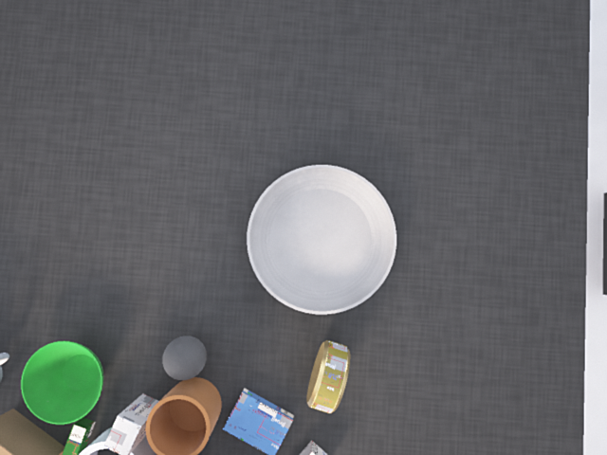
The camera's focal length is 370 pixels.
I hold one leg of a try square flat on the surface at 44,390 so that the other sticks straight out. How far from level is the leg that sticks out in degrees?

35

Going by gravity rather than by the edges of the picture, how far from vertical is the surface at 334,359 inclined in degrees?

46

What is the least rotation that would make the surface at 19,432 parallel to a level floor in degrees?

90

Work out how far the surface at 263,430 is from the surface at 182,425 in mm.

114

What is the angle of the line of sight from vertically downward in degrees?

4

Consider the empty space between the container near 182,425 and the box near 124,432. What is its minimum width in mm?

5

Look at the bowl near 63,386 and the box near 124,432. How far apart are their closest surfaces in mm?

41

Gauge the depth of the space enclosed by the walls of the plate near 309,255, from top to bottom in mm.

26

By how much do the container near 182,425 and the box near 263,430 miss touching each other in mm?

12

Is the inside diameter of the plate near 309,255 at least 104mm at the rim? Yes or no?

Yes

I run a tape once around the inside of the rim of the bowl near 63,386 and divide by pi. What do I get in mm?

103

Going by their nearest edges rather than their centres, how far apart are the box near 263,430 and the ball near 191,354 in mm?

64

